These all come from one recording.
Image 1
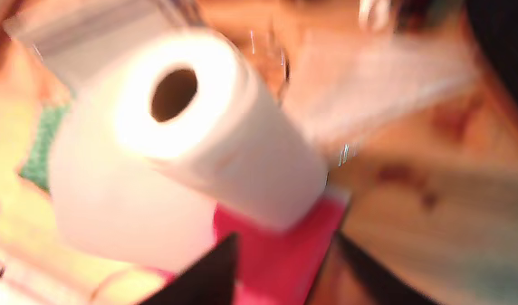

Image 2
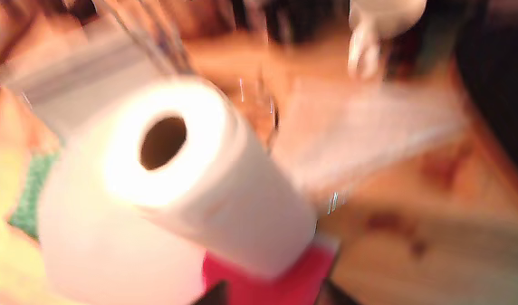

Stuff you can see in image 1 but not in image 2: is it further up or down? Down
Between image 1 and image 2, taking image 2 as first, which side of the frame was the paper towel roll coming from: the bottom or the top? The bottom
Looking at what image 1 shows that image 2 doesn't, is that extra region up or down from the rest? Down
